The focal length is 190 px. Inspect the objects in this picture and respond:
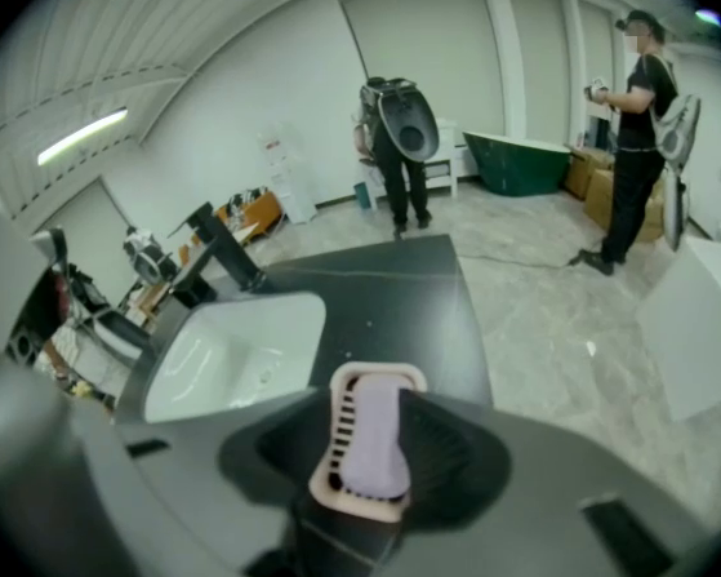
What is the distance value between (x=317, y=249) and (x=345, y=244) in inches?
12.52

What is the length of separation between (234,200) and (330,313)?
3.36 m

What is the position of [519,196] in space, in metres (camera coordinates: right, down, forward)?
(1.701, -1.004, 1.617)

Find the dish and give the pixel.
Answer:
[337,443]

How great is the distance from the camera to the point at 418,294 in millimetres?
245

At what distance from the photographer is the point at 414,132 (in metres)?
0.97

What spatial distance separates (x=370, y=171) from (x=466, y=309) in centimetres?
221.8

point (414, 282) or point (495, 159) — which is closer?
point (414, 282)

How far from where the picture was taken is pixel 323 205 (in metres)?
2.87

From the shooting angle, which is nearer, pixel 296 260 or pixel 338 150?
pixel 296 260

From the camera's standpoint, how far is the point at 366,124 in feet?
3.61

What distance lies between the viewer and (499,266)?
1.14 m

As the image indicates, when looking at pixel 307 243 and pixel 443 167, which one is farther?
pixel 307 243

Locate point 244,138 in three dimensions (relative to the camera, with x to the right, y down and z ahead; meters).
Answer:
(-1.661, -2.142, 2.136)

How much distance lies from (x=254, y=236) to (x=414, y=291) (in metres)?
3.44

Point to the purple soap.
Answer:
(377, 456)

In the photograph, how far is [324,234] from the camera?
2.23m

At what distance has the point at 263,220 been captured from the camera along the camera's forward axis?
2.74 m

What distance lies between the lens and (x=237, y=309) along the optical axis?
37.5cm
